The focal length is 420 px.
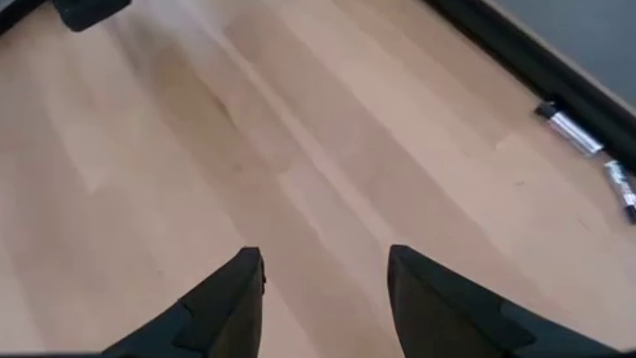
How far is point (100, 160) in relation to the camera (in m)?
0.38

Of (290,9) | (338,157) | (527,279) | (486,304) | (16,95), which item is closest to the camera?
(486,304)

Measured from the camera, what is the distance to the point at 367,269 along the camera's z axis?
30.7 cm

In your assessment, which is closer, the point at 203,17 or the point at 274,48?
the point at 274,48

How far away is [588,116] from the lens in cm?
30.7

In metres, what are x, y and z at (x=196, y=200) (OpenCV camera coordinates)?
(-0.103, 0.018, 0.349)

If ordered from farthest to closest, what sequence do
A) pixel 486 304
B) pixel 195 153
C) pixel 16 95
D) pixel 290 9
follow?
pixel 16 95 > pixel 290 9 > pixel 195 153 > pixel 486 304

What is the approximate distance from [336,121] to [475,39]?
12.9 cm

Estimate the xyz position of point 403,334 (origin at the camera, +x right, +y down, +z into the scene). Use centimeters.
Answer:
(1.9, 3.5, 9.4)

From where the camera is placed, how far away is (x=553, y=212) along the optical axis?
0.30 m

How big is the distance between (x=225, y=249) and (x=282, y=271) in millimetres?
51

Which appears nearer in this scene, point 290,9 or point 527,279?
point 527,279

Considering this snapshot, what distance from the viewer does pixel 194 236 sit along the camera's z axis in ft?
1.11

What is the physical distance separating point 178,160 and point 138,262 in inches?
3.71

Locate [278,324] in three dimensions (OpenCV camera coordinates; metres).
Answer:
(-0.029, 0.107, 0.304)

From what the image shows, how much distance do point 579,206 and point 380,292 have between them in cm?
14.6

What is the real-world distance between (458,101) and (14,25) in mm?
485

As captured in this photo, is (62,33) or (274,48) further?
(62,33)

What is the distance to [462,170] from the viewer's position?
1.050ft

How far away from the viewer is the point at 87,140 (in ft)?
1.28

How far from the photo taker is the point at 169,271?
1.089ft

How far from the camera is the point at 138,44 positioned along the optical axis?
41.7 centimetres

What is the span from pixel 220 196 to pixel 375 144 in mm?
134
